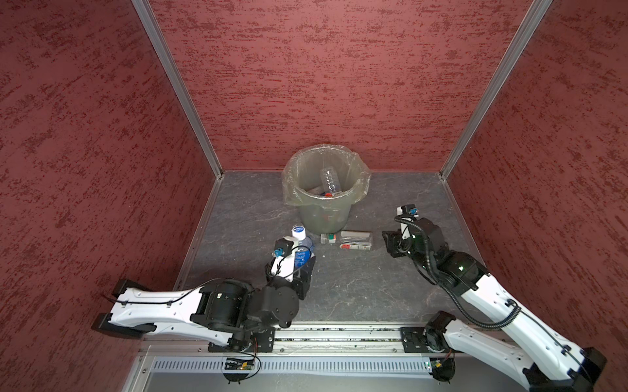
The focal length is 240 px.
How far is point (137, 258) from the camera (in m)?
0.729
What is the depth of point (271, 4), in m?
0.715
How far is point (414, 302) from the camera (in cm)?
84.0
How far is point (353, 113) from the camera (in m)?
0.996
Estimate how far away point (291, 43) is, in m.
0.793
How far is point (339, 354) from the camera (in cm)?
74.2
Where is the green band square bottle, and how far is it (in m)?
(349, 239), 0.990 m
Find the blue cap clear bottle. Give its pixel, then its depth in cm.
(330, 183), 95.0 cm
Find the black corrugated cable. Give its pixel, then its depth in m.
(516, 308), 0.417 m
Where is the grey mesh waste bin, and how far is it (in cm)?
(339, 179), 98.2 cm
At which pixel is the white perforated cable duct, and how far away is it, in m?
(269, 368), 0.720 m
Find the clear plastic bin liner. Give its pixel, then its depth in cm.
(339, 179), 98.2 cm
